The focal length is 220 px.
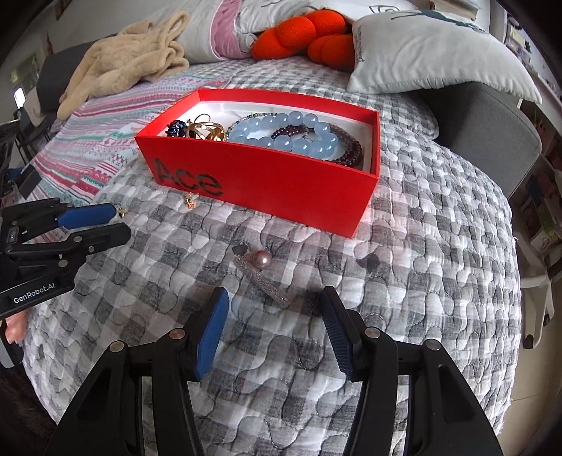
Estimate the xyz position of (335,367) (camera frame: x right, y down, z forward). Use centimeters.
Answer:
(3.3, 7.1, 9.8)

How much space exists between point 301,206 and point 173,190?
11.7 centimetres

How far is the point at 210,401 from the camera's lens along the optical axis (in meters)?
0.088

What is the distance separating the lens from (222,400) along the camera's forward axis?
0.291 ft

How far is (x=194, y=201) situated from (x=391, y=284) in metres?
0.161

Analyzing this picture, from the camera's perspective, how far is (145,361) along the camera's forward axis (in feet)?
0.197

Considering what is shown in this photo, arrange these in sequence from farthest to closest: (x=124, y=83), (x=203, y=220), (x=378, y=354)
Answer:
(x=124, y=83) → (x=203, y=220) → (x=378, y=354)

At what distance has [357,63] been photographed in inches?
11.26

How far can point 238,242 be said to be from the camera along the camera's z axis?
14.6 centimetres

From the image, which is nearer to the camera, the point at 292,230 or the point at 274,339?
the point at 274,339

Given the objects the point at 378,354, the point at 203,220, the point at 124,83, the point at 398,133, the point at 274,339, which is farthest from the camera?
the point at 124,83

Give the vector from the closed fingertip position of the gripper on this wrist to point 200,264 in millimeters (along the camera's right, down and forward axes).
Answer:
(-50, -18, 7)

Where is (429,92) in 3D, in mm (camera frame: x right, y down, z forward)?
(364, -340, 320)

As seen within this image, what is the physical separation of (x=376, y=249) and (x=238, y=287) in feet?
0.313

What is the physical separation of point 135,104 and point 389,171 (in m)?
0.693

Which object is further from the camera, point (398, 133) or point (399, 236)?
point (398, 133)

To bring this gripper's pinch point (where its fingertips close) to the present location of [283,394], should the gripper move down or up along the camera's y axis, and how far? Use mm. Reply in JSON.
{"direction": "down", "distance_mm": 46}

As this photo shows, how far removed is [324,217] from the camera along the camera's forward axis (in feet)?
0.451

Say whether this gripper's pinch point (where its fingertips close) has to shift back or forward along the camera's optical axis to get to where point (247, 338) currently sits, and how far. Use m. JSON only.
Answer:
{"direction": "back", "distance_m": 0.019}

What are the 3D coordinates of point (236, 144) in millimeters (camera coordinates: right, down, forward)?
(-22, -53, 113)

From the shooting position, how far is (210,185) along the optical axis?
15.5 cm

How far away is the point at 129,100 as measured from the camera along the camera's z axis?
0.481m

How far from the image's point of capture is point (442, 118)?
269mm

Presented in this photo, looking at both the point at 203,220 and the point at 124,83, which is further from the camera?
the point at 124,83

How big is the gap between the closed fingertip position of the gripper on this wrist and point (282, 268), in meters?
0.018

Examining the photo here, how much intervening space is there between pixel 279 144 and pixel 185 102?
12.7 cm

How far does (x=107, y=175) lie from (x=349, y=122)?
0.367 metres
